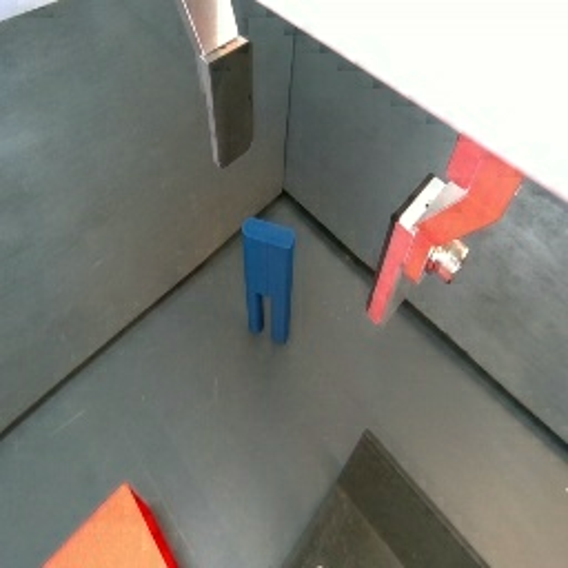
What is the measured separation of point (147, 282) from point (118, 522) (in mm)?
169

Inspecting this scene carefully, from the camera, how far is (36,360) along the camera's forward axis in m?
0.290

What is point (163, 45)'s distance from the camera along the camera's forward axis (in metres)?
0.335

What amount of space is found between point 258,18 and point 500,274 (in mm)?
319

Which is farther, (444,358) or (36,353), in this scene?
(444,358)

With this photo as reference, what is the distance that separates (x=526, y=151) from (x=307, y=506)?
0.247 m

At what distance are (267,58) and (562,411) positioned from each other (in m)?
0.382

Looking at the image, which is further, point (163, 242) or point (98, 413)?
point (163, 242)

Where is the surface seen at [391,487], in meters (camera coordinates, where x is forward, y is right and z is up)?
(0.242, 0.080, -0.106)

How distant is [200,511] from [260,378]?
9.4cm

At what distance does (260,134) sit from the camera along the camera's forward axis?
39.5 cm

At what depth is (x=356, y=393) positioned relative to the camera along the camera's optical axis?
0.306 meters

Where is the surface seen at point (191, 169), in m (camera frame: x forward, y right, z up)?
(0.355, -0.087, 0.090)

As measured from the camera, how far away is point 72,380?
30.8 cm

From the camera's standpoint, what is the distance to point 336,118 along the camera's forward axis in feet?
1.263

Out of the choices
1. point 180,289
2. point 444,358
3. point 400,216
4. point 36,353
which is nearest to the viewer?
point 400,216

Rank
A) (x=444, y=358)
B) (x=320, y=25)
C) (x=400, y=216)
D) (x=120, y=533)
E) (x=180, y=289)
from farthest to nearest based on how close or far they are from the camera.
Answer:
(x=180, y=289) > (x=444, y=358) > (x=120, y=533) > (x=400, y=216) > (x=320, y=25)

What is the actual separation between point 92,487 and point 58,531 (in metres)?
0.029

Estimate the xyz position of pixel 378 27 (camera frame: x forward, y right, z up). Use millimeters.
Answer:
(74, 22, 42)

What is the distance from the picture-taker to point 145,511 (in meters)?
0.233

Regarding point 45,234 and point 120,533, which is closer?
point 120,533

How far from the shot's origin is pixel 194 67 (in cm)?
35.2

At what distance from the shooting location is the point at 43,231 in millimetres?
289
